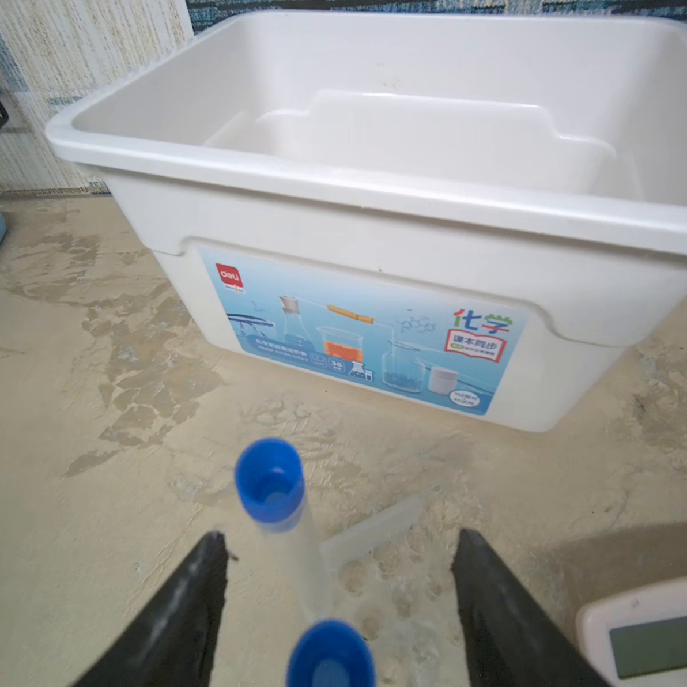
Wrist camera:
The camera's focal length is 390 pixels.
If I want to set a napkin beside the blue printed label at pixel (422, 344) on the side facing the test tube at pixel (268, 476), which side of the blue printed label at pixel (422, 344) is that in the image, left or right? Left.
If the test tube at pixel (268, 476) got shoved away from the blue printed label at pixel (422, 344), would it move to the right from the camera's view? No.
